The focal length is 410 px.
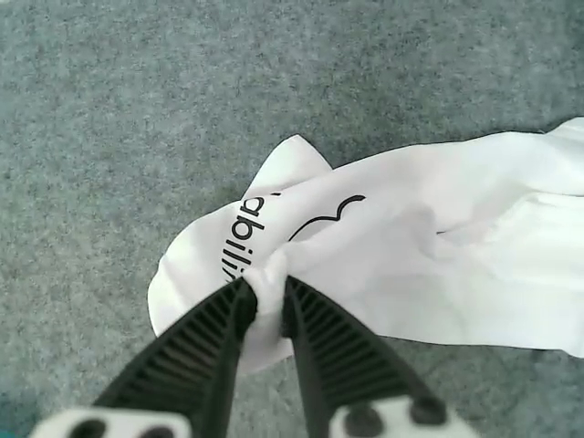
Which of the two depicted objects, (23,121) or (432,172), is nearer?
(432,172)

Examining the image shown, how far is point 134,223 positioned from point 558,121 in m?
0.28

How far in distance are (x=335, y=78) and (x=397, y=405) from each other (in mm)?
229

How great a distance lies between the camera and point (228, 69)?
0.27 meters

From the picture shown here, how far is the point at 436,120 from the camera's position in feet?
0.86

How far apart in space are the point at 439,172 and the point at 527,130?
82 millimetres

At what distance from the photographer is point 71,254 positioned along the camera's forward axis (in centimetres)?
26.4

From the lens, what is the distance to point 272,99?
0.27 meters

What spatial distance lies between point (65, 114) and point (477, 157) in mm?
258

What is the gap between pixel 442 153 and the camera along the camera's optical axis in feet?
0.74

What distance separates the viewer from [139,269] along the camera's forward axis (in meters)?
0.26

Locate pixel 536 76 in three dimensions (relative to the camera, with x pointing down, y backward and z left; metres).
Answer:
(-0.092, -0.263, -0.157)

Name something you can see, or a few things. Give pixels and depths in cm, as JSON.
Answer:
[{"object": "white shirt", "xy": [411, 256], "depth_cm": 22.1}]

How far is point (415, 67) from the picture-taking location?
26.6 cm

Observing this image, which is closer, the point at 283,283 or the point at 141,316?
the point at 283,283

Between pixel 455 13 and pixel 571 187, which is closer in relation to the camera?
pixel 571 187

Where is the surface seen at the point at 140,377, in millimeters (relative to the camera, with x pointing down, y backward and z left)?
(33, -86, 31)

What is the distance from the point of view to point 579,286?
0.699ft
